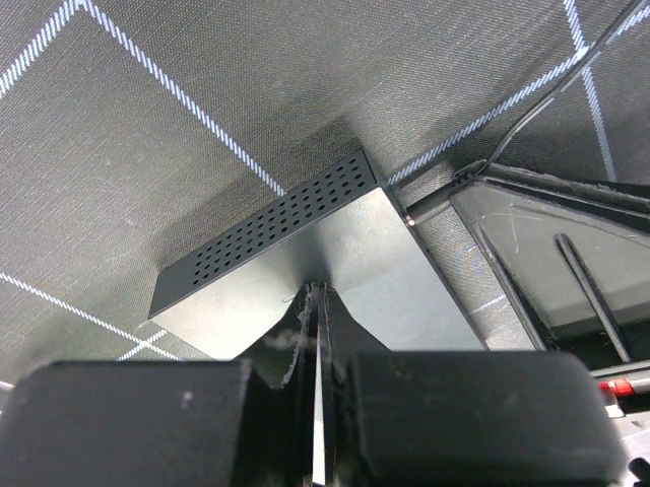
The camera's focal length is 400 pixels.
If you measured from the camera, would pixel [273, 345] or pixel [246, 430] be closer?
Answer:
pixel [246, 430]
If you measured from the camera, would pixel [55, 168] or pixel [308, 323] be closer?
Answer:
pixel [308, 323]
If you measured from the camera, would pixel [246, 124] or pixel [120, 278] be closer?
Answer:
pixel [246, 124]
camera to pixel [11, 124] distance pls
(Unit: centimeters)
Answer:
11.9 cm
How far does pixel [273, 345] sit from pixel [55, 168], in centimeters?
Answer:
10.0 cm
